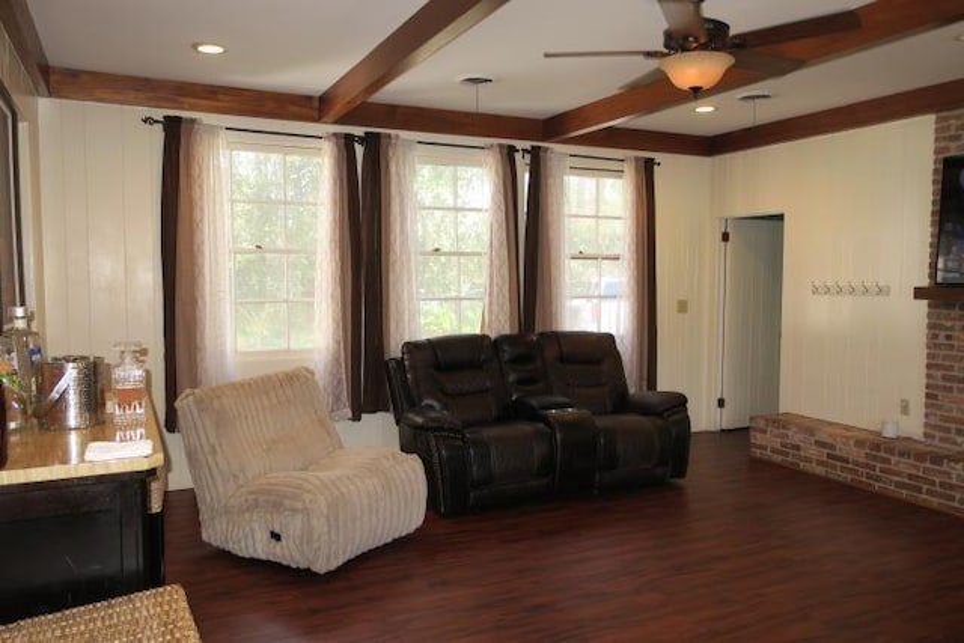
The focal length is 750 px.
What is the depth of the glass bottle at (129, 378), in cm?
243.6
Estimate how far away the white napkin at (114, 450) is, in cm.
194.8
